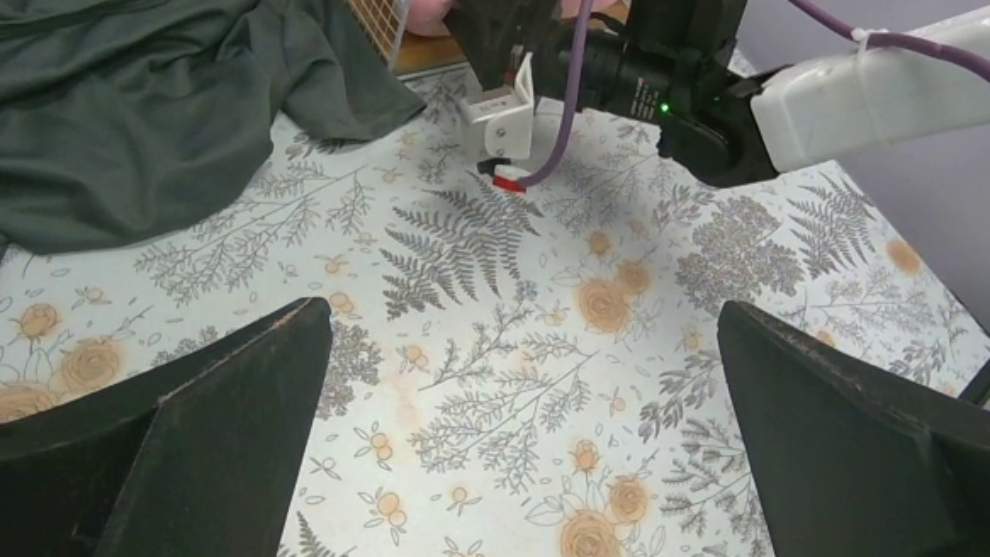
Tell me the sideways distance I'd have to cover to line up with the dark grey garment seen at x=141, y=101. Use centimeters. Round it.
26 cm to the left or so.
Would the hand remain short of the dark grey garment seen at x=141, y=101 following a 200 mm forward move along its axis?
Yes
